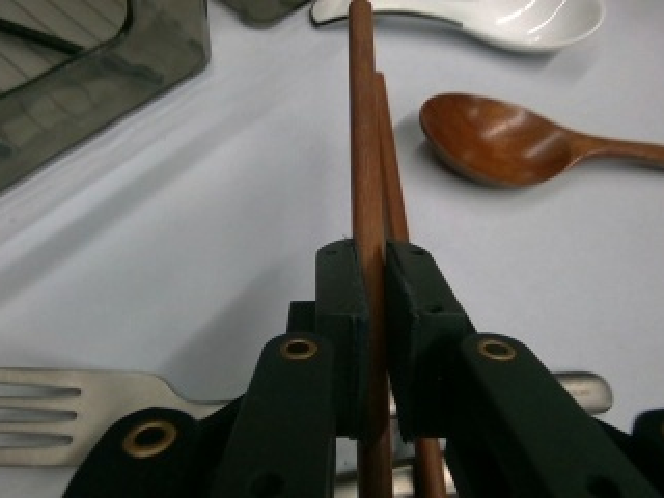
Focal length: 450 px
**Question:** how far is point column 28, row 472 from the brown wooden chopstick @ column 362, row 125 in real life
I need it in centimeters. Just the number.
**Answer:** 12.2

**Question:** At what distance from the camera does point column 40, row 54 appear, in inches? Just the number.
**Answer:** 6.8

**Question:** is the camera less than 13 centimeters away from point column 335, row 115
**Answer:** no

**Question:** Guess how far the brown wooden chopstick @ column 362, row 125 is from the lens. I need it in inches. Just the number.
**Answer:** 4.8

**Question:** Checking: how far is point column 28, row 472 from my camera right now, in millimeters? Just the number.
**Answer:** 110

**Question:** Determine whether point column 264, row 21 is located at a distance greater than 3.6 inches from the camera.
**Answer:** yes

